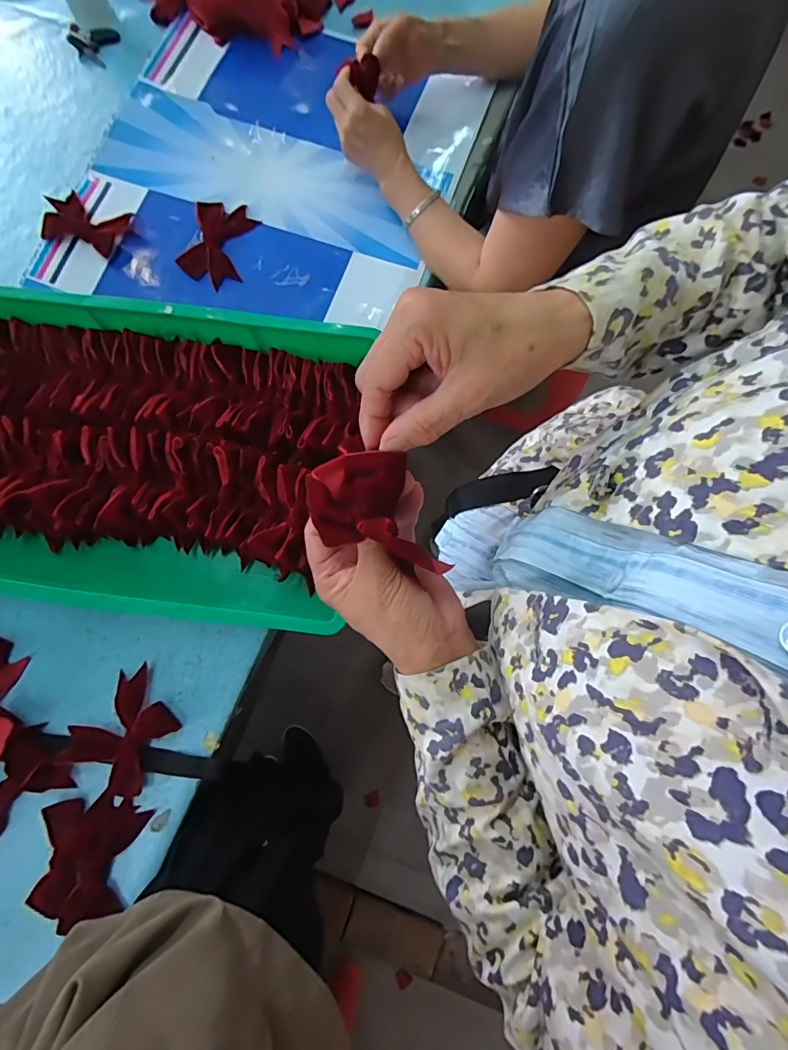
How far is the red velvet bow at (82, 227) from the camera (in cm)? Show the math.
Opposite edges: (45, 197), (133, 224)
True size ≈ 13.5 cm
Size in pixels = √((133 − 45)² + (224 − 197)²) = 92 px
Focal length ≈ 470 px
Distance from the camera = focal length × true size / size in pixels = 470 × 13.5 / 92 = 69.0 cm
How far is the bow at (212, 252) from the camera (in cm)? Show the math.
Opposite edges: (246, 206), (214, 289)
True size ≈ 13.1 cm
Size in pixels = √((246 − 214)² + (289 − 206)²) = 89 px
Distance from the camera = focal length × true size / size in pixels = 470 × 13.1 / 89 = 69.2 cm
